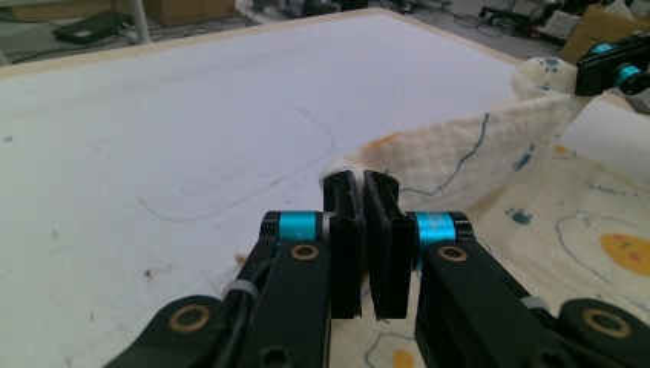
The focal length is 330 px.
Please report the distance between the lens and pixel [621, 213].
24.2 cm
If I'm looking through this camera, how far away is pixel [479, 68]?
42.3 cm
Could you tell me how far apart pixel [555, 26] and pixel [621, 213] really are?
341.3 cm
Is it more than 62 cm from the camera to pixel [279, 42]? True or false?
False
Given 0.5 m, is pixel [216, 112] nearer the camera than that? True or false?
True
